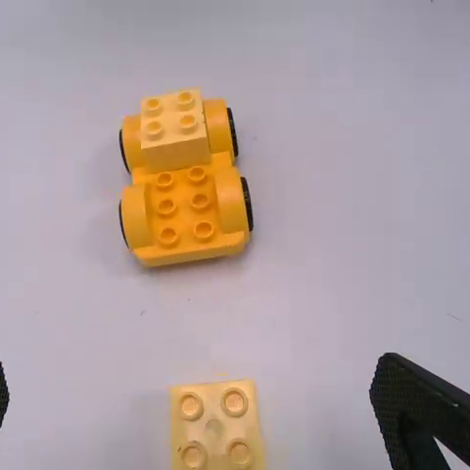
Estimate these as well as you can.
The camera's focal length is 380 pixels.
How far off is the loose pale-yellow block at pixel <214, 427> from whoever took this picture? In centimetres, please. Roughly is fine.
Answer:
approx. 13cm
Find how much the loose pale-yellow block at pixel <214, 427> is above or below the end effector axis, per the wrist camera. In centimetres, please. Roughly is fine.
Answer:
4cm down
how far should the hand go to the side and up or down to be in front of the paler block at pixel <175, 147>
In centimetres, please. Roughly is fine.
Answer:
1cm left / 3cm up
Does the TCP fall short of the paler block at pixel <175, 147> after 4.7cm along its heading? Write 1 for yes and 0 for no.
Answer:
1
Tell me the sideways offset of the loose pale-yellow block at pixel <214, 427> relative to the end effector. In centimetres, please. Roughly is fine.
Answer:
1cm right
